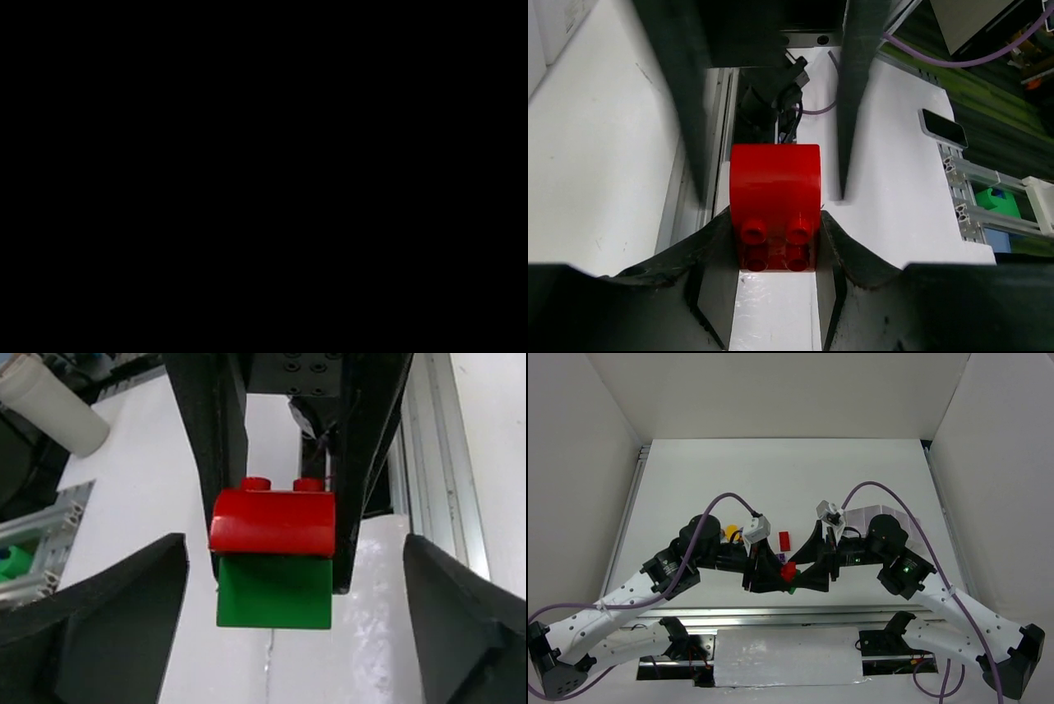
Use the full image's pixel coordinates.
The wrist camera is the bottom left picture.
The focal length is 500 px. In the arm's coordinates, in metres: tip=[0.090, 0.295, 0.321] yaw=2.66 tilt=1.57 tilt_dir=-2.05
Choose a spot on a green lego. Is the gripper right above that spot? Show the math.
Green lego: pixel (275, 592)
Where the gripper would land: (293, 545)
Gap right in the picture ≈ -0.002 m
Gap up in the picture ≈ -0.017 m
Picture right, in the arm's axes = (cos(yaw), sin(yaw)) = (cos(2.66), sin(2.66)) = (-0.886, 0.463)
Picture up, in the arm's axes = (-sin(yaw), cos(yaw)) = (-0.463, -0.886)
Move = gap right * picture right + gap up * picture up = -0.002 * (-0.886, 0.463) + (-0.017) * (-0.463, -0.886) = (0.010, 0.014) m
Goal = tip + move = (0.090, 0.295) + (0.010, 0.014) = (0.100, 0.309) m
Distance to move = sqrt(0.010^2 + 0.014^2) = 0.017 m
Lined up (within 0.02 m)? 0.017 < 0.02, so yes
